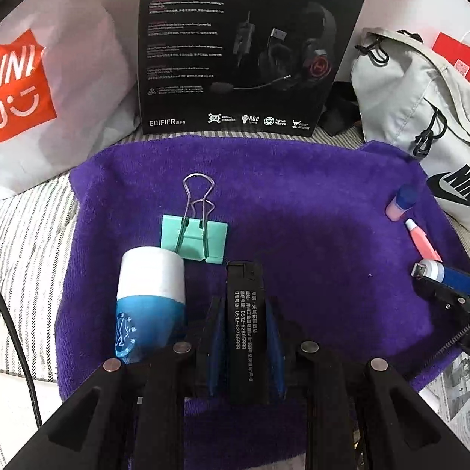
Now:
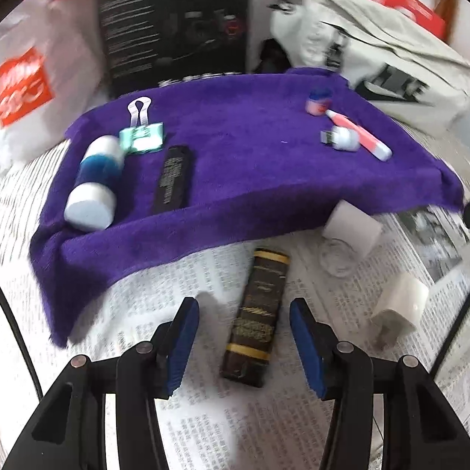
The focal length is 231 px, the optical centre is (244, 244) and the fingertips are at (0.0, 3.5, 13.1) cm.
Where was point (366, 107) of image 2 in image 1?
[440, 216]
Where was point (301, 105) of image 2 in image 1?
[380, 201]
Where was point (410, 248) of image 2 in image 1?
[443, 394]
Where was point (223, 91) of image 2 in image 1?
[300, 163]
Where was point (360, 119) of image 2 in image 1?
[431, 231]
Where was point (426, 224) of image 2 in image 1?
[460, 363]
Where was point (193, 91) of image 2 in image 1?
[263, 158]
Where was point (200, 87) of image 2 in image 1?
[271, 152]
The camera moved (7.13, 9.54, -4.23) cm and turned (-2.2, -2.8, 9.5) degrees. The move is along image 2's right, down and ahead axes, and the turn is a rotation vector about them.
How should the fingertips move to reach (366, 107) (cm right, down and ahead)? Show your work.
Same point in image 1: (440, 216)
Lens distortion: too large to triangulate
Depth ≈ 21.5 cm
Right of the camera ≈ 14.9 cm
Down from the camera ≈ -16.7 cm
Offset = (right, down, depth) - fingertips = (14.9, -16.7, 21.5) - (0.0, 3.5, 13.1) = (14.9, -20.2, 8.4) cm
Between the fingers? no
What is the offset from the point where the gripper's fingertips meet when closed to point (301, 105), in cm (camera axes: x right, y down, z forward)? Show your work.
Same point in image 1: (380, 201)
Lens distortion: too large to triangulate
Depth ≈ 24.5 cm
Right of the camera ≈ 7.2 cm
Down from the camera ≈ -17.4 cm
Offset = (right, down, depth) - fingertips = (7.2, -17.4, 24.5) - (0.0, 3.5, 13.1) = (7.2, -20.9, 11.4) cm
Between the fingers? no
